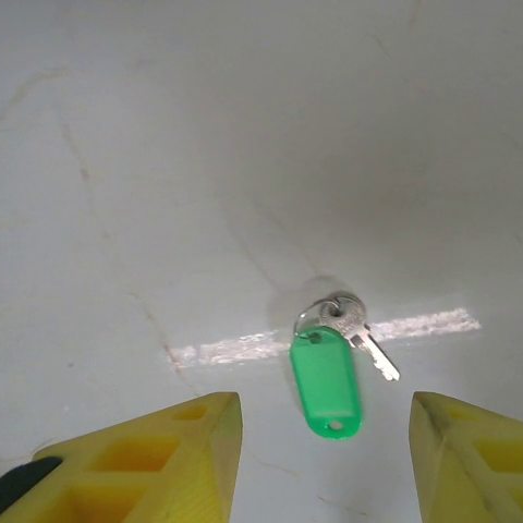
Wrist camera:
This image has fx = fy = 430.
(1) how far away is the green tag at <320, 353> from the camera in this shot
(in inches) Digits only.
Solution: 6.1
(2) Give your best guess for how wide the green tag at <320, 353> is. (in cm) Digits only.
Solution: 2.1
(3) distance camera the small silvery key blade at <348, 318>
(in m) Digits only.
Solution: 0.153
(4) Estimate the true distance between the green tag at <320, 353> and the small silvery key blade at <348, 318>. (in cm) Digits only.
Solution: 1.6
